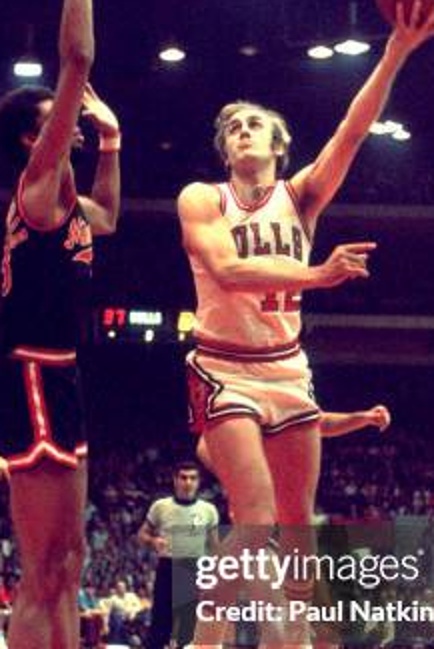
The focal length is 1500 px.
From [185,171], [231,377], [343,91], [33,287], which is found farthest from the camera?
[185,171]

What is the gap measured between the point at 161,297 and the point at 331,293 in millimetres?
4249

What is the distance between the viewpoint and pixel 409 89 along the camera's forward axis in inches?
971

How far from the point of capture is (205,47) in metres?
21.4

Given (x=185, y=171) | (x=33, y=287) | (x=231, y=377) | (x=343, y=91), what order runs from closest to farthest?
(x=33, y=287), (x=231, y=377), (x=343, y=91), (x=185, y=171)

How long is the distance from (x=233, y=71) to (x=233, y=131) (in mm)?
18192

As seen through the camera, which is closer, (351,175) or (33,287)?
(33,287)

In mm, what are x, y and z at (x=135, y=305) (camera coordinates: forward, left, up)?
(30867, 1678, 387)

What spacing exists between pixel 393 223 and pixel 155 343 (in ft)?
21.0

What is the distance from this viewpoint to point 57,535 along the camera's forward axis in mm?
4777

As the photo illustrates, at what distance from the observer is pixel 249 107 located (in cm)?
613

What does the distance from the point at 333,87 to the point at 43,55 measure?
5.60 meters

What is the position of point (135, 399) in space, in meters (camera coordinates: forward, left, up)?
(33.72, 1.84, -1.68)

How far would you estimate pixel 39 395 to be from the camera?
4.84 m

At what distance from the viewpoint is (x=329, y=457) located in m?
33.6

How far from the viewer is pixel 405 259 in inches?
1361

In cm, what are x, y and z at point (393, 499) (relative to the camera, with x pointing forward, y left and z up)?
(3153, -372, -370)

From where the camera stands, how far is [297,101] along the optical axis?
26.6 metres

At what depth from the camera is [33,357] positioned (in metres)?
4.88

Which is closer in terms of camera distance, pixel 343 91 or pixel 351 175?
pixel 343 91

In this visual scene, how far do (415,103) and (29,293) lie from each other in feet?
70.5

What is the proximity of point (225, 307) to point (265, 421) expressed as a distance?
472 mm
